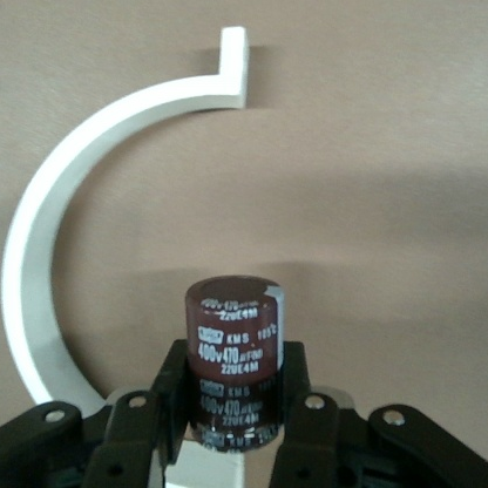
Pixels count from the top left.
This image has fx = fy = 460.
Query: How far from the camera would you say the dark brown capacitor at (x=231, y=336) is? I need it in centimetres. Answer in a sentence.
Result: In camera coordinates, the dark brown capacitor at (x=231, y=336) has a depth of 12.7 centimetres.
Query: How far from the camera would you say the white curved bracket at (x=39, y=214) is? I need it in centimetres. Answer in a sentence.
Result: In camera coordinates, the white curved bracket at (x=39, y=214) has a depth of 16.9 centimetres.
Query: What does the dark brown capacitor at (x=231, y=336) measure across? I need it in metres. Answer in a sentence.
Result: The dark brown capacitor at (x=231, y=336) is roughly 0.028 metres across.
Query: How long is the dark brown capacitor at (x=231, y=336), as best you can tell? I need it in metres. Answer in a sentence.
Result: The longest measurement of the dark brown capacitor at (x=231, y=336) is around 0.052 metres.
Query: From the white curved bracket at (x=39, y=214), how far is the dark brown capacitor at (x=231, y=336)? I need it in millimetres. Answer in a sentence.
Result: The dark brown capacitor at (x=231, y=336) lies at a distance from the white curved bracket at (x=39, y=214) of about 93 millimetres.
